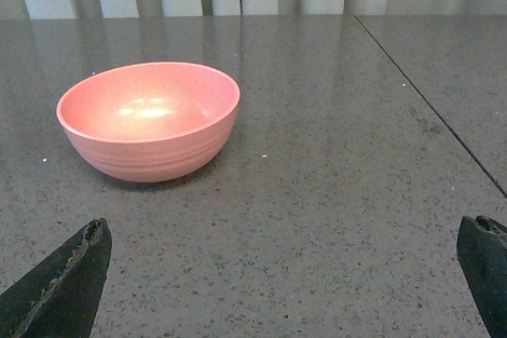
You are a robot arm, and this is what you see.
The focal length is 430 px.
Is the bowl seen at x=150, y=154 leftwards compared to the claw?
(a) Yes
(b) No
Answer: a
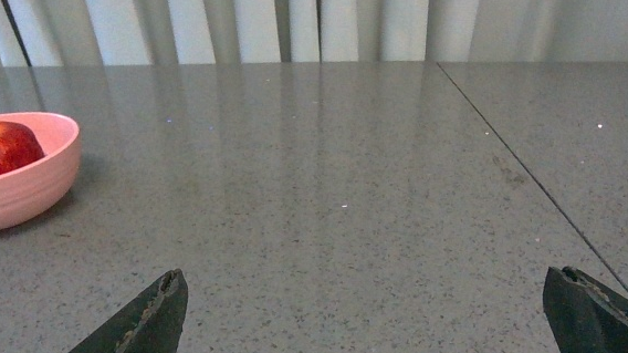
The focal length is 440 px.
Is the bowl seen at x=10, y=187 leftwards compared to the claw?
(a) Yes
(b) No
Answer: a
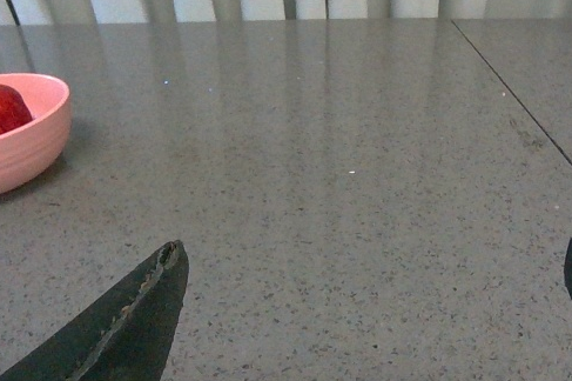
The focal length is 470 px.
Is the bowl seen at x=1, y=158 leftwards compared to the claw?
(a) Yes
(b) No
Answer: a
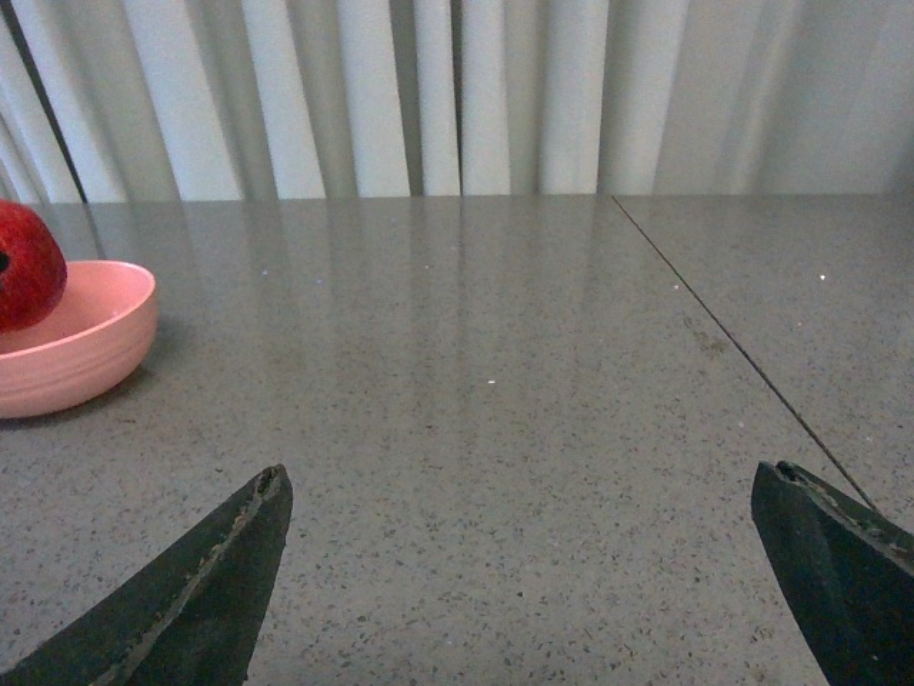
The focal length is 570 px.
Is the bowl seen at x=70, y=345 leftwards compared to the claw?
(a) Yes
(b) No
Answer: a
